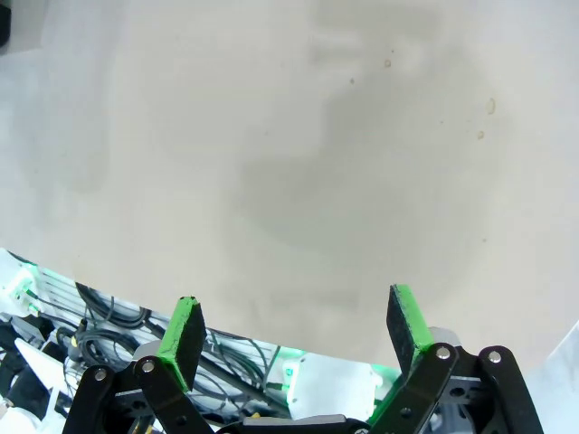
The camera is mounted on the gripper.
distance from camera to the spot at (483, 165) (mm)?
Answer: 210
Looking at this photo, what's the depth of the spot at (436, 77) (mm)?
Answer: 187
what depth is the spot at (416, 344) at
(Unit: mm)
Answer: 101
